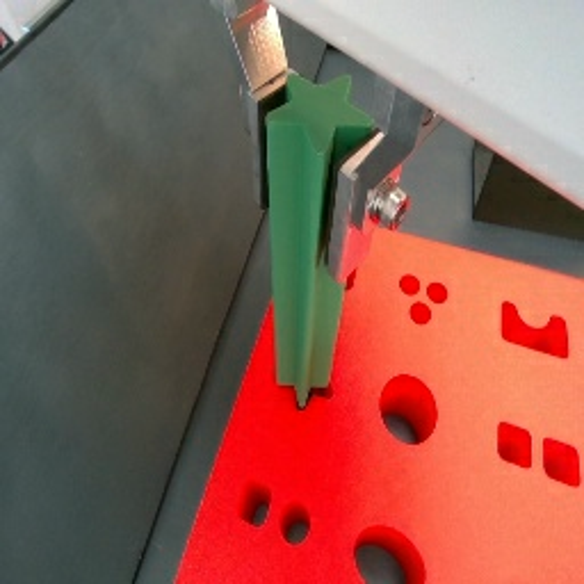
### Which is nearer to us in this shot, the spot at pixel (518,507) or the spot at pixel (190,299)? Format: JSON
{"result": "spot at pixel (518,507)"}

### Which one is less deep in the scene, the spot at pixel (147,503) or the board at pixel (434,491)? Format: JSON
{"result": "board at pixel (434,491)"}

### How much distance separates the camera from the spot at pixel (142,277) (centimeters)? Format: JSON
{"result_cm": 27.6}

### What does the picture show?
A gripper holds a green star-shaped block upright over a red board with variously shaped holes.

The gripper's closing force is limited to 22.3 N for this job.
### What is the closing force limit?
22.3 N

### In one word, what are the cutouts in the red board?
Holes

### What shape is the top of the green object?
A six-pointed star

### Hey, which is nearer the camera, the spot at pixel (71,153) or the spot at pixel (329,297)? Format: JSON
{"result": "spot at pixel (329,297)"}

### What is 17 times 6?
102

